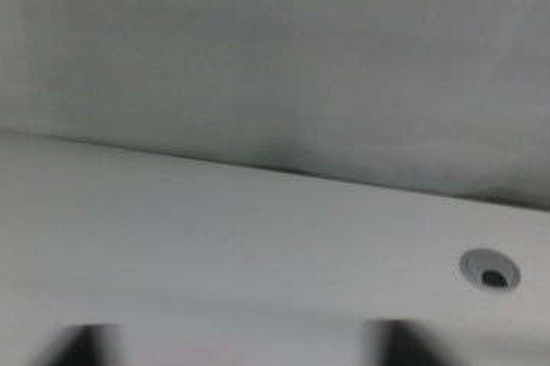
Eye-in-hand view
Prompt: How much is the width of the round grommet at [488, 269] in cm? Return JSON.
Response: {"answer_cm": 5.6}

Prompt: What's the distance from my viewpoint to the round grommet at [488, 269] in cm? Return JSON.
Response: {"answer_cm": 67.3}

